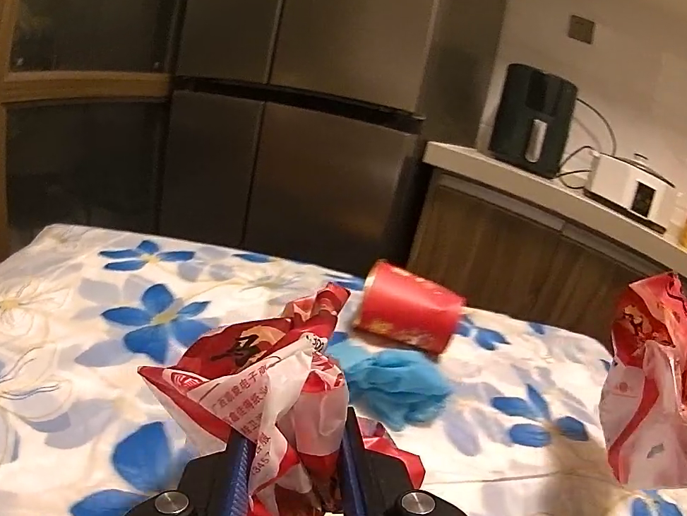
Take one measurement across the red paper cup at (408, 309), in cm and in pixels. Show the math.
Physical span ≈ 8.2 cm
Edge pixels: (363, 291), (455, 328)
Span in pixels = √((455 - 363)² + (328 - 291)²) = 99 px
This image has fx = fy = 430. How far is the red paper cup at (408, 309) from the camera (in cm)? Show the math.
Distance from the camera = focal length × physical span / span in pixels = 430 × 8.2 / 99 = 35.6 cm
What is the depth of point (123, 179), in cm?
116.6
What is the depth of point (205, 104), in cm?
100.5
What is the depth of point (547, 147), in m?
0.948
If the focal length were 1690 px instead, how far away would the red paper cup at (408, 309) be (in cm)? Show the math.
Distance from the camera = focal length × physical span / span in pixels = 1690 × 8.2 / 99 = 140.0 cm
